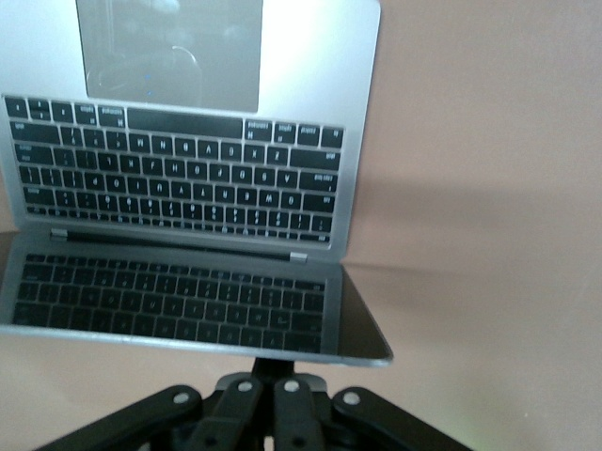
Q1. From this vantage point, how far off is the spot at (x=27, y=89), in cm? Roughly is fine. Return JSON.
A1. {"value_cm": 29}

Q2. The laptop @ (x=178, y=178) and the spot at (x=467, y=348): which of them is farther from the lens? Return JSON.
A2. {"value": "spot at (x=467, y=348)"}

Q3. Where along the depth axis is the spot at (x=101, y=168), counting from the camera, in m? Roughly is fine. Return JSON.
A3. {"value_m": 0.31}

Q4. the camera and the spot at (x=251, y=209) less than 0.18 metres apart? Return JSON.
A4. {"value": false}

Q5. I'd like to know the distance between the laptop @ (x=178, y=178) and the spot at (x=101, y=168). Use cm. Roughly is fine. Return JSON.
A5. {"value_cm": 7}

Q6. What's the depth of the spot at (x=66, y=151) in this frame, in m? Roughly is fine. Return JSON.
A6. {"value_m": 0.30}

